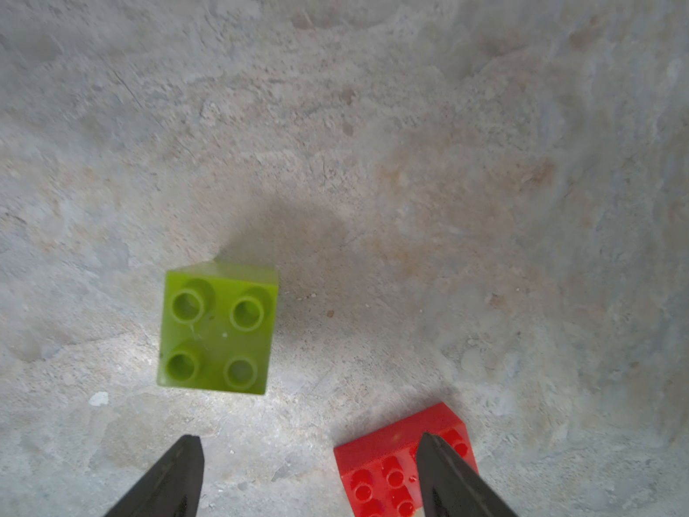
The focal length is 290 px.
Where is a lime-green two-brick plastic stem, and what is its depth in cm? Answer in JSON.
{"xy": [220, 298], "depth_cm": 8.9}
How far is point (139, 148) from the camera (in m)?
0.133
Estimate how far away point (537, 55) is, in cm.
14.2
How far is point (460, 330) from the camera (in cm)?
15.7
